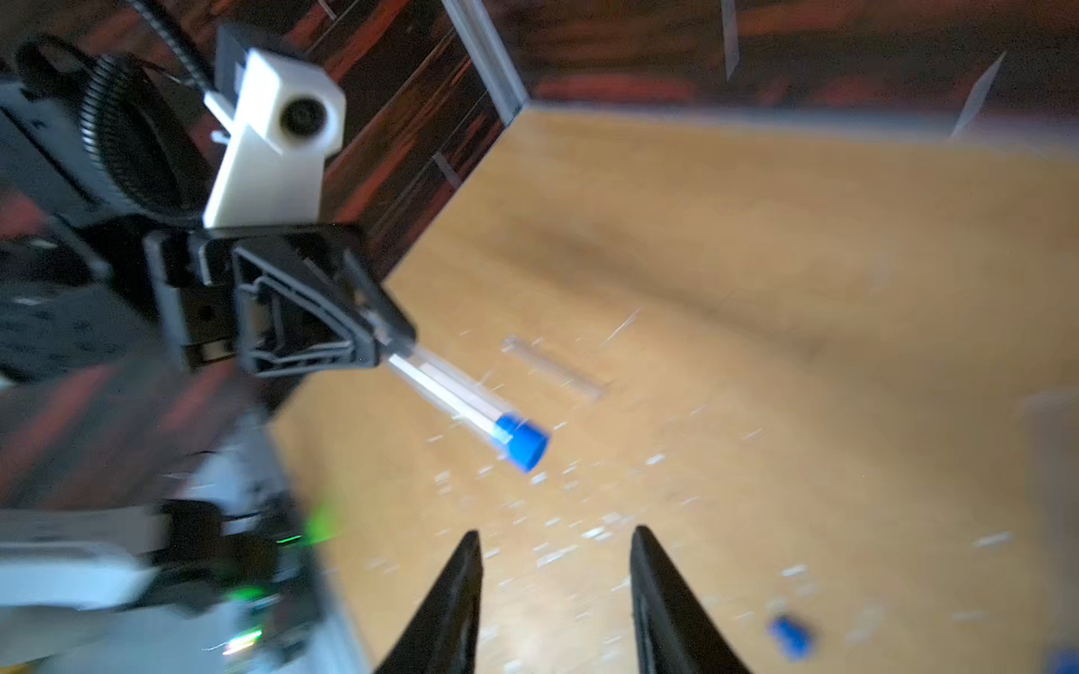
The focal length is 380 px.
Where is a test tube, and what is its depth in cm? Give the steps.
Location: (444, 385)
Edge pixels: (407, 355), (542, 456)
Size in the image = sqrt((542 - 407)^2 + (456 - 355)^2) = 169 px
Physical size ≈ 7.7 cm
Depth = focal length * physical size / size in the image = 380 * 7.7 / 169 = 17.3 cm
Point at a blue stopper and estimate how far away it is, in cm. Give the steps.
Location: (526, 445)
Edge pixels: (500, 417), (540, 458)
Size in the image = sqrt((540 - 500)^2 + (458 - 417)^2) = 57 px
Physical size ≈ 2.2 cm
Depth = focal length * physical size / size in the image = 380 * 2.2 / 57 = 14.7 cm
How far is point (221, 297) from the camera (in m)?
0.187
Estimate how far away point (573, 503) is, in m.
0.354
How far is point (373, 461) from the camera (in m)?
0.487
